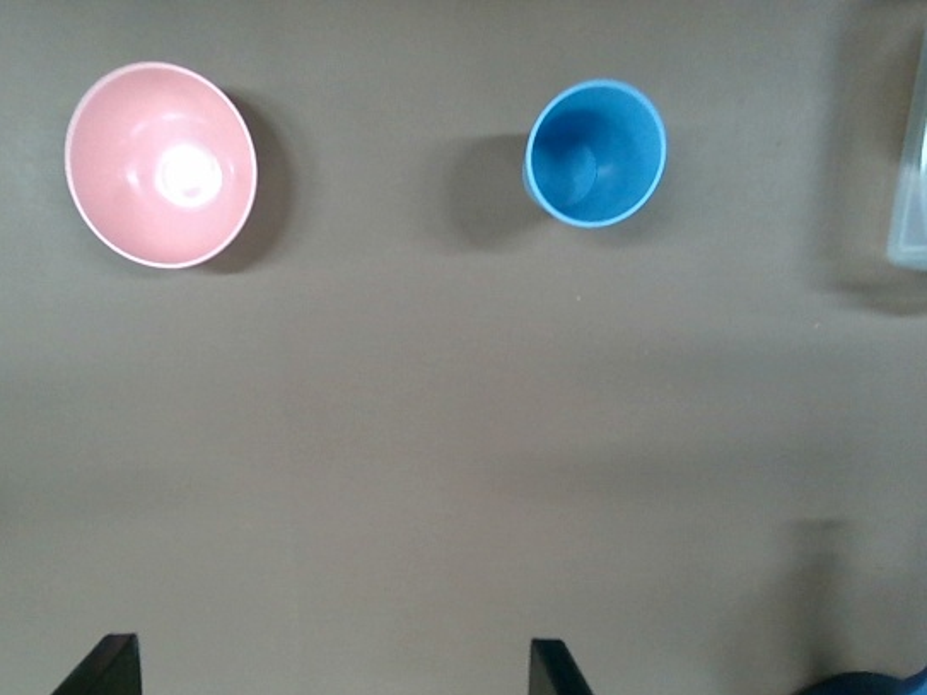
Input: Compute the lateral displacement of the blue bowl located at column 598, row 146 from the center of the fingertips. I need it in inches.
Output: Just about 6.6 in to the right.
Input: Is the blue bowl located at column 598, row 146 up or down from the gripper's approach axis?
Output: Go up.
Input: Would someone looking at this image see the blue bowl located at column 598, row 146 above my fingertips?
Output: Yes.
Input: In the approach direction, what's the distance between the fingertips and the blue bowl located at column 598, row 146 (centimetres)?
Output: Looks like 33.4 cm.
